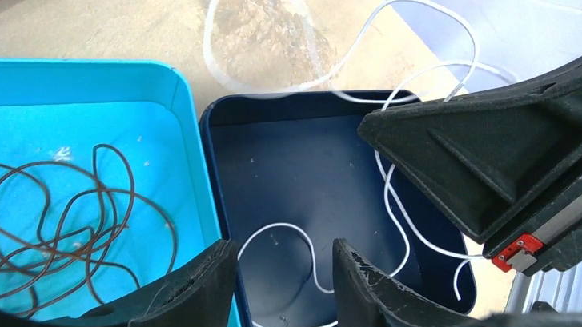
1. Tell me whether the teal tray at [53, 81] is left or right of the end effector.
Left
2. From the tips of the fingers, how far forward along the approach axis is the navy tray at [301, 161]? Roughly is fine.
0.13 metres
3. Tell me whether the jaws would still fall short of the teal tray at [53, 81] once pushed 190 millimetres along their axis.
No
